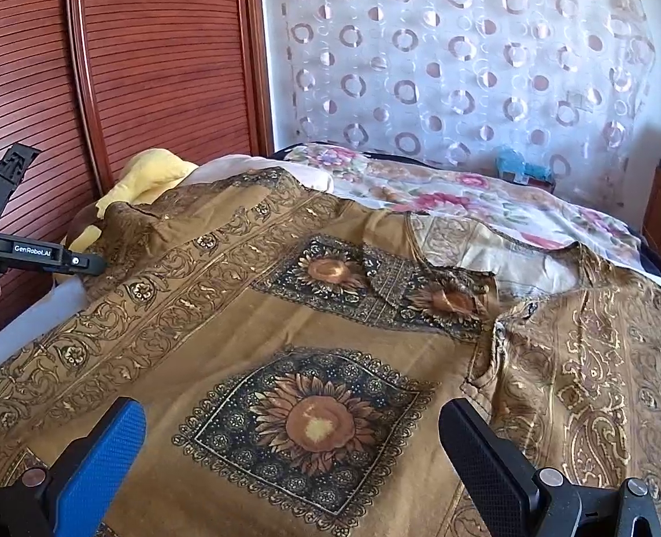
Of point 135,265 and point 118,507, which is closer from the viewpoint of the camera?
point 118,507

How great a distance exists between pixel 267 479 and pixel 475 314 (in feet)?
0.616

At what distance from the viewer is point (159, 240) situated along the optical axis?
30.3 centimetres

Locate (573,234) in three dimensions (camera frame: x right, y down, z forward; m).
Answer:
(0.799, -0.130, 0.971)

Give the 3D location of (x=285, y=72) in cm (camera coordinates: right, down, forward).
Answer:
(-25.7, -127.0, 204.1)

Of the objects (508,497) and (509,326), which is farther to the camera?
(509,326)

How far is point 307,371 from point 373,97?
6.719ft

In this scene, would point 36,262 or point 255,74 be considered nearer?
point 36,262

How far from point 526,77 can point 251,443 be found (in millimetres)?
2070

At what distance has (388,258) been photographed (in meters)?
0.323

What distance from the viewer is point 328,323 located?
0.840ft

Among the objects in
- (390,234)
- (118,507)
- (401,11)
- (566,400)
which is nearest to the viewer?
(118,507)

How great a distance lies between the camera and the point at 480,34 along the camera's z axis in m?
1.486

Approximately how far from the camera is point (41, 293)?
0.673 metres

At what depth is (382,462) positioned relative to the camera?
0.163m

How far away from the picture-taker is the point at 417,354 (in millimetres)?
225

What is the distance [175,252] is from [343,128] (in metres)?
2.016

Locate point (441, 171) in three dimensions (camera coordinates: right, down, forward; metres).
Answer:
(0.438, -0.381, 1.320)

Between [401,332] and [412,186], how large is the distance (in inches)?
40.39

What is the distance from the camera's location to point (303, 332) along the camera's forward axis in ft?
0.813

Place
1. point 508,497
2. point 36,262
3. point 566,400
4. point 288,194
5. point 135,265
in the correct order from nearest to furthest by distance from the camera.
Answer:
point 508,497
point 566,400
point 36,262
point 135,265
point 288,194

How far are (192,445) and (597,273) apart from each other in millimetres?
386

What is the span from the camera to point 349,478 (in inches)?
6.09
